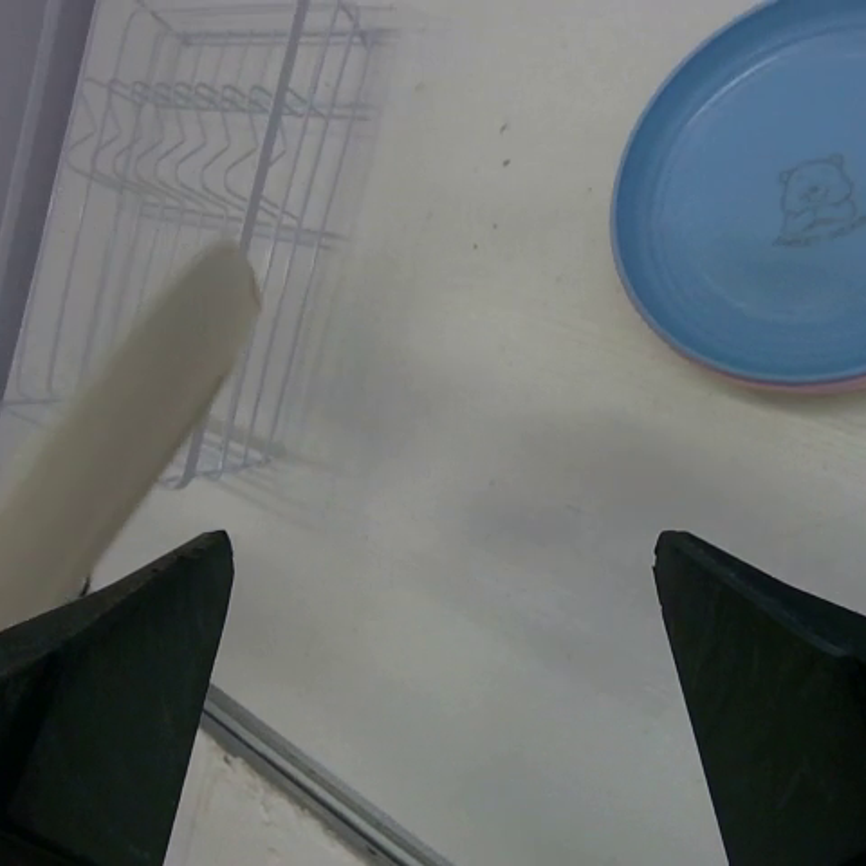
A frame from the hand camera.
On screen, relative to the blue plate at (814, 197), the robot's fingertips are lower.
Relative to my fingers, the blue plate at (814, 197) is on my right.
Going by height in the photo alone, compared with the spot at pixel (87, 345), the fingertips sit lower.
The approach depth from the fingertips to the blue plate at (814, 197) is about 10.0 in.
